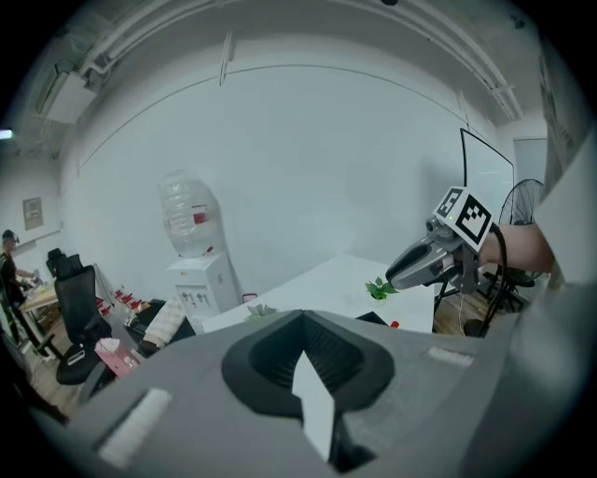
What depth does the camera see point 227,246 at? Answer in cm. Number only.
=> 90.5
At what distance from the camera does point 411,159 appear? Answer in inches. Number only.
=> 31.5
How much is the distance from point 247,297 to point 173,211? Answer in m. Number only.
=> 0.719
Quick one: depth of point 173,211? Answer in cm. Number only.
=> 58.3
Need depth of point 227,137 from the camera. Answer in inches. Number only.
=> 28.0
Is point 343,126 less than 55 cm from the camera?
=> No.
